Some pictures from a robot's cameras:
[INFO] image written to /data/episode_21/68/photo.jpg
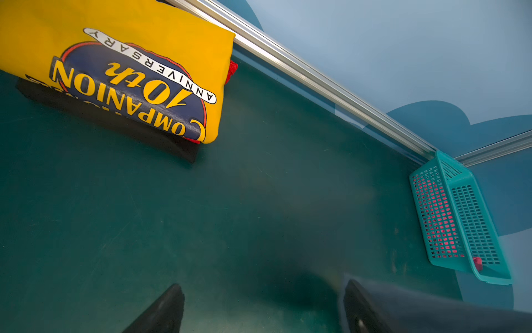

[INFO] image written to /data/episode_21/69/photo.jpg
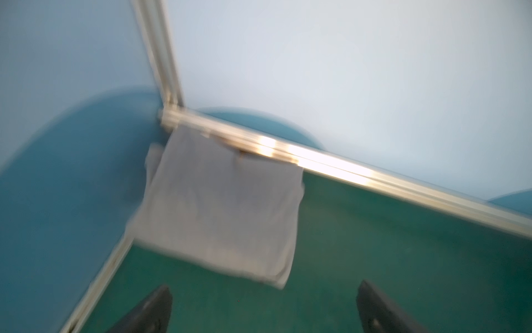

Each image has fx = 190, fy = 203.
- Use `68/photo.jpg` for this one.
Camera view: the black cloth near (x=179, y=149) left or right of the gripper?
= left
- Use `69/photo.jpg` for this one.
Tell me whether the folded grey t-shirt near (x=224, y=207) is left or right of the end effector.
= left
